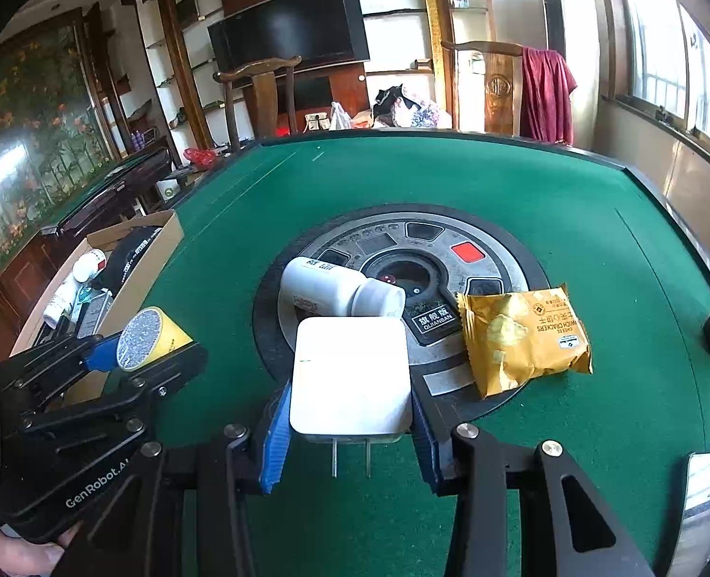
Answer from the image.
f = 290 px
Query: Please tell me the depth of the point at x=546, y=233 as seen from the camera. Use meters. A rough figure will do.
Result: 0.24 m.
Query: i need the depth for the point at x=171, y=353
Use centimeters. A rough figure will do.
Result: 12 cm.
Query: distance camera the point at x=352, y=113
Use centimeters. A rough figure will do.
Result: 196 cm.
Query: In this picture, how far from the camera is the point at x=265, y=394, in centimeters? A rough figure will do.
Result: 17 cm.
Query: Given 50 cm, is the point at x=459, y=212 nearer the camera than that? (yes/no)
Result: Yes.
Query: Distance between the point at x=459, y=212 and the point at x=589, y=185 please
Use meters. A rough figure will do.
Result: 0.26 m.
